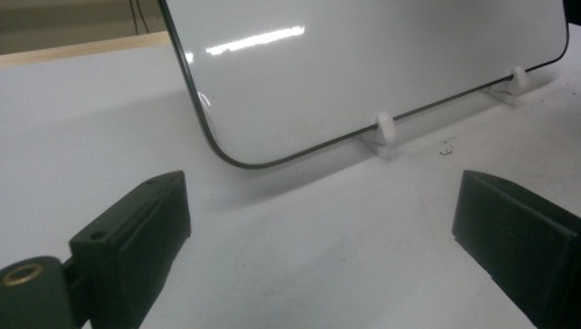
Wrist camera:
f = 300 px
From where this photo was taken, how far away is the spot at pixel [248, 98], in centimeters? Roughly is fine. 18 centimeters or so.
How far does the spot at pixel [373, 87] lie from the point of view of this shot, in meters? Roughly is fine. 0.22 meters, roughly.
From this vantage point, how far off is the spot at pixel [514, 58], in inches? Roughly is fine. That's 11 inches.
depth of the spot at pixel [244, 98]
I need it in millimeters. Its depth is about 181 millimeters.
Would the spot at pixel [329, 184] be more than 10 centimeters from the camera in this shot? Yep
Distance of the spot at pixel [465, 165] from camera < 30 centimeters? Yep
